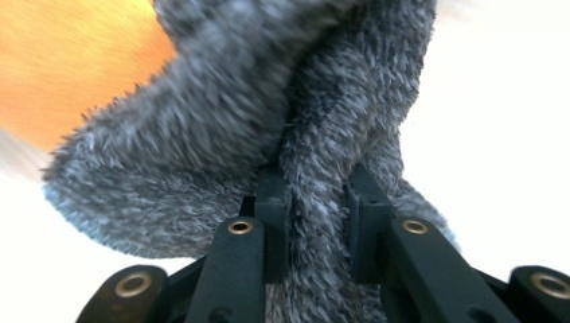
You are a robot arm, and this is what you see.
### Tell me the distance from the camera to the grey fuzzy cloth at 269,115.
8.3 centimetres

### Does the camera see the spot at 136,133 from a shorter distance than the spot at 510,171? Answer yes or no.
Yes

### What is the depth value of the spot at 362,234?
7.4 centimetres

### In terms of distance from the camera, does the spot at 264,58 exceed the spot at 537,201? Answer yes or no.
No

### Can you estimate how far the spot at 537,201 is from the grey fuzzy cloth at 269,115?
14.4 centimetres

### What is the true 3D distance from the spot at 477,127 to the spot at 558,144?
4.1 centimetres

